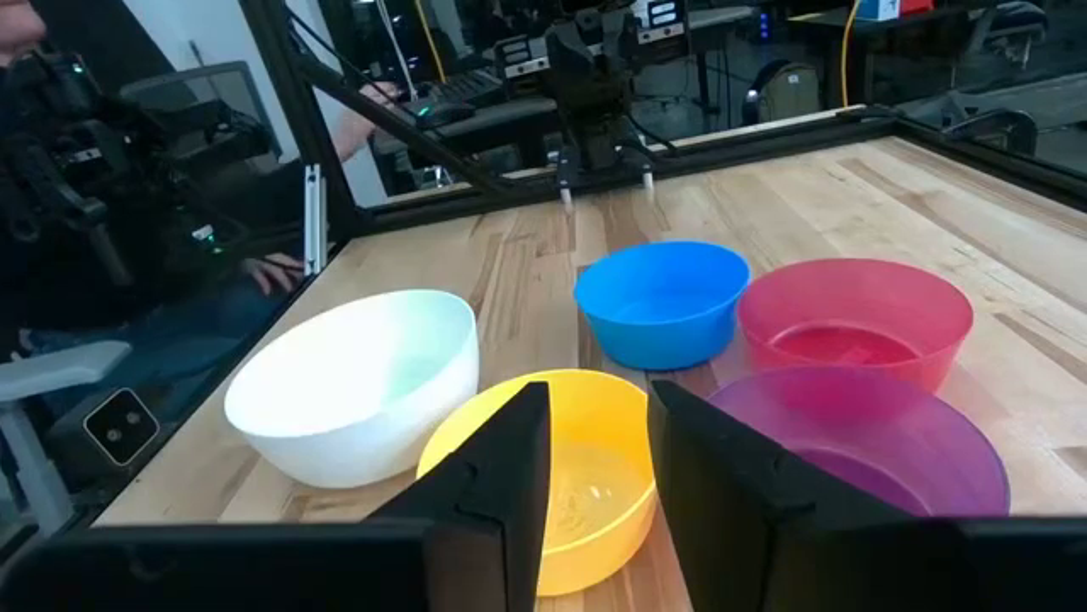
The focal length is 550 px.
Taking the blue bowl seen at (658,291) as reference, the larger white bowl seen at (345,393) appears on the left side in the photo.
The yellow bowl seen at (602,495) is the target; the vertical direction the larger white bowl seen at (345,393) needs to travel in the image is down.
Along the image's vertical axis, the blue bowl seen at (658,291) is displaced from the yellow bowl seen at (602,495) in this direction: up.
